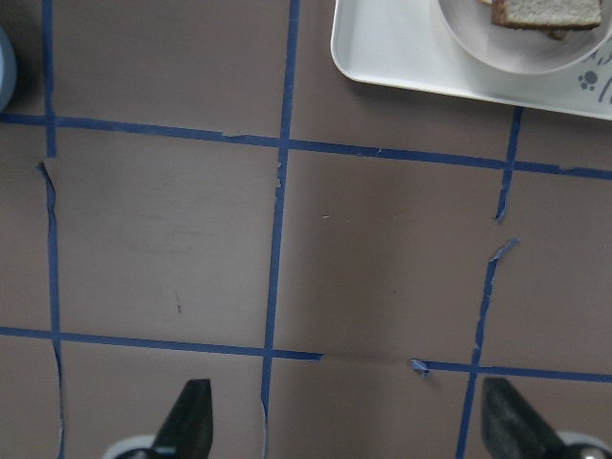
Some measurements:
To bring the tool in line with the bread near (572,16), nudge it right.
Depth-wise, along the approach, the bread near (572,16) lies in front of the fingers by 260 mm.
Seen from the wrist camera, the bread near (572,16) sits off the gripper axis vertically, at 220 mm up.
